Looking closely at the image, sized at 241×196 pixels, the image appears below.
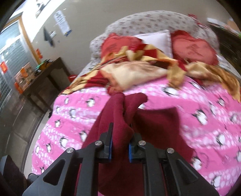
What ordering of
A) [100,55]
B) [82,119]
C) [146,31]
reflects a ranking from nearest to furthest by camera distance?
[82,119]
[146,31]
[100,55]

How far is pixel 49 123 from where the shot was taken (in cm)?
41.6

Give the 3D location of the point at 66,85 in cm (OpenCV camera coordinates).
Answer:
(-126.0, -36.1, 189.5)

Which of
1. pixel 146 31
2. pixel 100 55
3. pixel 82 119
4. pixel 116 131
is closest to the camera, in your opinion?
pixel 116 131

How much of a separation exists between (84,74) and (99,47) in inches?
12.13

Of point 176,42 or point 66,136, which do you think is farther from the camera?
point 176,42

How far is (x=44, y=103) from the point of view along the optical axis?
1158mm

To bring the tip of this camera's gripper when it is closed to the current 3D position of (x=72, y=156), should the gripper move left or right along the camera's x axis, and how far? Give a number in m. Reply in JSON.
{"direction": "left", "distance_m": 0.039}

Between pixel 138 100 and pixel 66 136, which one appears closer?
pixel 138 100

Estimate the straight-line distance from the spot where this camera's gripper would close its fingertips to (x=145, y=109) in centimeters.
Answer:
13.2

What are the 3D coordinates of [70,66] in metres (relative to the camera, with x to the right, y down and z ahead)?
(-0.971, -0.677, 1.518)

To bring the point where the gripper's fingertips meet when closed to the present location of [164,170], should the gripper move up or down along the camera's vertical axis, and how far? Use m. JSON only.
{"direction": "down", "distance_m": 0.019}

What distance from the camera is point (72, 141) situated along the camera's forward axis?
12.02 inches

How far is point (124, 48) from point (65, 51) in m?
1.437

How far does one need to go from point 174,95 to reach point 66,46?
1.709 metres

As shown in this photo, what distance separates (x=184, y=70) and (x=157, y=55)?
0.164 m

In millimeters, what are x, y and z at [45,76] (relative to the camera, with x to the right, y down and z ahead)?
(-1307, -434, 1182)

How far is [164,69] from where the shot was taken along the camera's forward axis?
30.1cm

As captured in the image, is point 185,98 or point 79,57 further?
point 79,57

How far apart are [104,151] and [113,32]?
922 mm

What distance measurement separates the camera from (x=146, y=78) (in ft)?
0.999

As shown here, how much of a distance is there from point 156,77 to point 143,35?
533 millimetres

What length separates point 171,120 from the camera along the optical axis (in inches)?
7.68

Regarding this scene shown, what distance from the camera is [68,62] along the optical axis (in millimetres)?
1448

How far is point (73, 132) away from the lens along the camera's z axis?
33.1 centimetres

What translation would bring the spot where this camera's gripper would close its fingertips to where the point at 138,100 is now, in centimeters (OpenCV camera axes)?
(2.5, -3.7, 0.3)

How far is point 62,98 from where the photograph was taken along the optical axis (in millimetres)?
479
